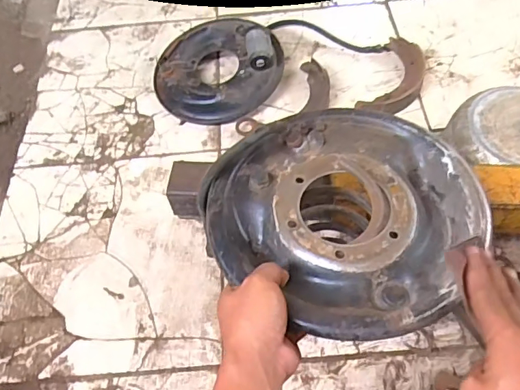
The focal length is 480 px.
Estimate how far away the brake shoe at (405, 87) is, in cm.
96.5
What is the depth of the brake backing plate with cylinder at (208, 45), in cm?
97.9
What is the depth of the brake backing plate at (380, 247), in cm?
47.7
